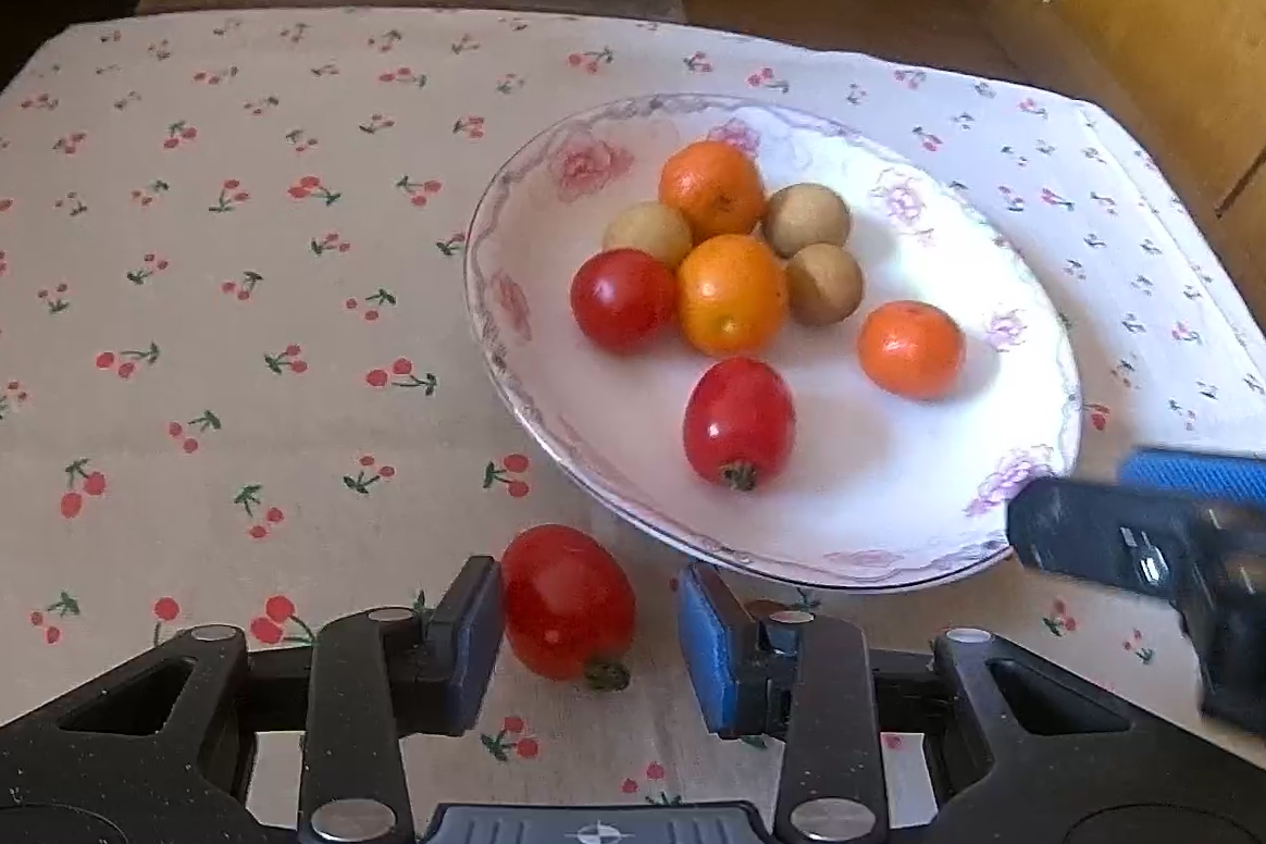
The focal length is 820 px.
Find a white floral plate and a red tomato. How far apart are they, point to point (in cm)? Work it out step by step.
White floral plate: at (893, 493), depth ≈ 21.6 cm
Red tomato: at (742, 405), depth ≈ 19.7 cm
Difference across the image ≈ 5.3 cm
Depth difference = 21.6 - 19.7 = 1.9 cm
Total distance = sqrt(difference across the image^2 + depth difference^2) = sqrt(5.3^2 + 1.9^2) = 5.6 cm
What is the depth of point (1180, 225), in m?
0.342
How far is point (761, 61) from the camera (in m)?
0.350
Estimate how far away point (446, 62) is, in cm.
31.9
